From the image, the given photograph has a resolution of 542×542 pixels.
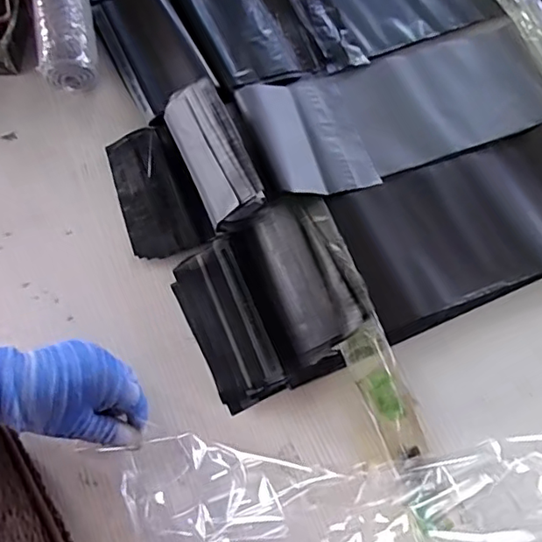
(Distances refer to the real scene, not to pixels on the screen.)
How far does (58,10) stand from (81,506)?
452 mm

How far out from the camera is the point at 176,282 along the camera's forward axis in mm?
531

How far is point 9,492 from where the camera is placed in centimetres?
41.5

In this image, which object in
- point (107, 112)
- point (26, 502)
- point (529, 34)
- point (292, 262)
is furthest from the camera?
point (529, 34)

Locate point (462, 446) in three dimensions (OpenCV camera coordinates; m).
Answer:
(0.163, 0.149, 0.506)

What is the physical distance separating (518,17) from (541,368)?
393 mm

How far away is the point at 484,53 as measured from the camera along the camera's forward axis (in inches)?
24.54

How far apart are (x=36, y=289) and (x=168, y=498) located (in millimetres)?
222

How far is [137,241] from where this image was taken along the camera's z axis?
1.742ft

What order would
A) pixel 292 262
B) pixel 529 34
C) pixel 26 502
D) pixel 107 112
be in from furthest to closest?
pixel 529 34, pixel 107 112, pixel 292 262, pixel 26 502

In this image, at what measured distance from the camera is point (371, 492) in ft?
1.47

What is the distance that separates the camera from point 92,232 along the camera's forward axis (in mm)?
533

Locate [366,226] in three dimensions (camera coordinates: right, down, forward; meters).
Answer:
(0.093, -0.046, 0.554)

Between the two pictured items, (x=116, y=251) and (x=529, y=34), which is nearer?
(x=116, y=251)

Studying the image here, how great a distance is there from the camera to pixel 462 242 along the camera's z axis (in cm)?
55.7

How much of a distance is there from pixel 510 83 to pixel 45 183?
0.51 metres

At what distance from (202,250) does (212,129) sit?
11.7cm

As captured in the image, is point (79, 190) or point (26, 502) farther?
point (79, 190)

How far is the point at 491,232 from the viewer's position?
56.1 cm

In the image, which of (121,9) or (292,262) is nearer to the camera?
(292,262)

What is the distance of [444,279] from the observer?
0.54m

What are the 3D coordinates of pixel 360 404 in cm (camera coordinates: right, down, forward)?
(7.7, 11.6, 50.7)

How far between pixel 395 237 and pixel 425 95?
0.17m
